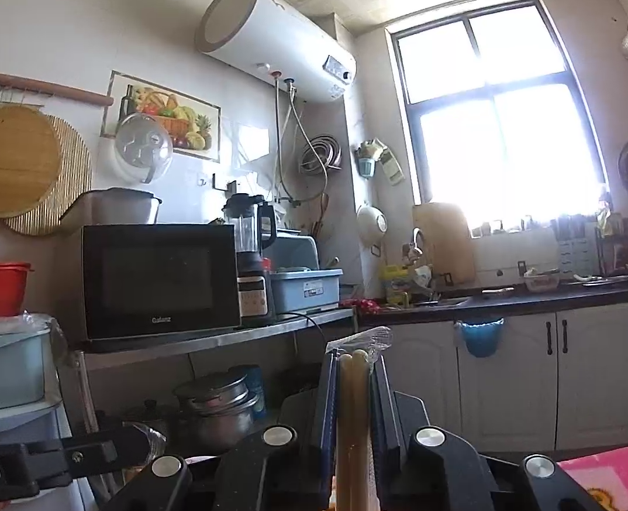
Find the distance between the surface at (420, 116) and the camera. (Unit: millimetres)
2156 millimetres
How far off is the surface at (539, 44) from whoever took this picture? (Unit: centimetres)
167.6 centimetres
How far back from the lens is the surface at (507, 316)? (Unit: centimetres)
120.0 centimetres
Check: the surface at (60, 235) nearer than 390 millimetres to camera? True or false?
false
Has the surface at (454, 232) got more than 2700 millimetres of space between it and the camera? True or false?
false
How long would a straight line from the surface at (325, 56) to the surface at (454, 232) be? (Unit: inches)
46.4 inches
